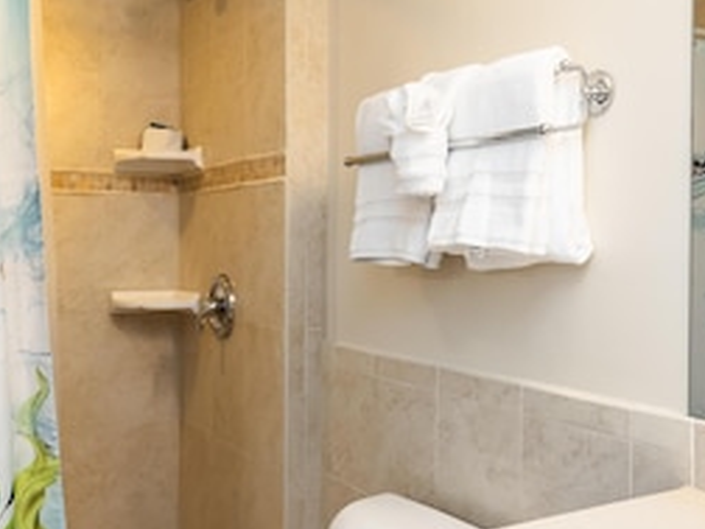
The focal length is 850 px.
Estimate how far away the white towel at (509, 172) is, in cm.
135.7
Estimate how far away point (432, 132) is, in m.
1.472
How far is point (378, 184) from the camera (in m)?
1.629
